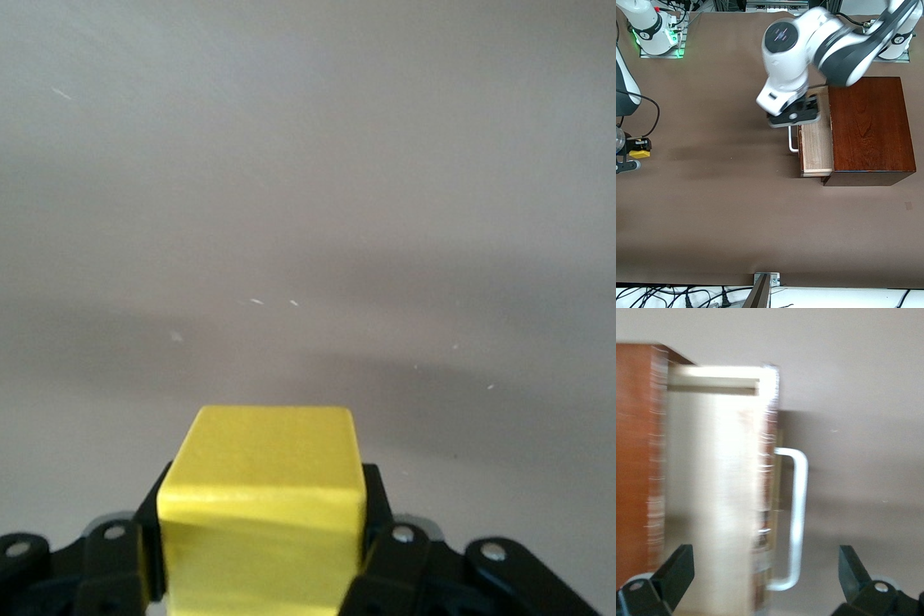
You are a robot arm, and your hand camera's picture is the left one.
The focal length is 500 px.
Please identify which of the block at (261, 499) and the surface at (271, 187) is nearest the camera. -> That's the block at (261, 499).
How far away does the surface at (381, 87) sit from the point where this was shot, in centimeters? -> Its depth is about 25.7 cm.
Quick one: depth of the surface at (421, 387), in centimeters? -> Roughly 30.8 cm from the viewpoint.
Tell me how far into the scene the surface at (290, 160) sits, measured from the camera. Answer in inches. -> It's about 10.6 in away.
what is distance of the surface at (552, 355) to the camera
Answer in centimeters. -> Approximately 30.0 cm.
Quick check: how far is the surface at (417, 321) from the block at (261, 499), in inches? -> I get 7.8 in.
